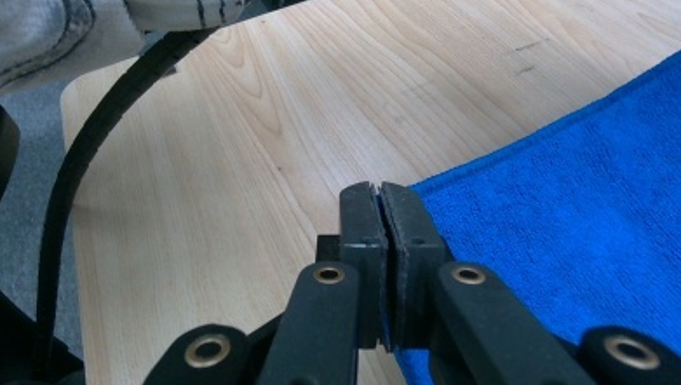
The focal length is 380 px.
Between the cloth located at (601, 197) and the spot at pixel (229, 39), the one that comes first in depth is the cloth located at (601, 197).
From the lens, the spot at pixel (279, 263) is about 18.9 centimetres away.
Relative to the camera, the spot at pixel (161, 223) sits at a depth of 20.8 centimetres.
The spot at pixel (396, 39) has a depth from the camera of 28.9 centimetres.
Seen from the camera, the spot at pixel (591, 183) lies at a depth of 19.6 centimetres.
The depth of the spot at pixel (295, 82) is 26.8 centimetres.
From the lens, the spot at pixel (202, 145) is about 23.9 centimetres away.
